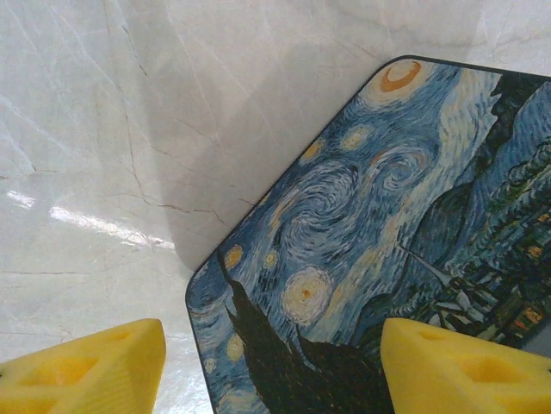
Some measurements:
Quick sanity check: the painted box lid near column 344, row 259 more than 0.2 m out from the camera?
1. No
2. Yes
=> 1
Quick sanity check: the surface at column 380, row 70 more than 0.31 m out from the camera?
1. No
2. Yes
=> 1
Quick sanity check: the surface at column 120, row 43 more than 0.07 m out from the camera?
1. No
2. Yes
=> 2
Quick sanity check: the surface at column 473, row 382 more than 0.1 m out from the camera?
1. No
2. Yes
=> 1
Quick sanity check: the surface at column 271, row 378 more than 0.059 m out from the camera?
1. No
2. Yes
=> 2
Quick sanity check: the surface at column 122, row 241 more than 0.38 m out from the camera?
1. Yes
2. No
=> 2
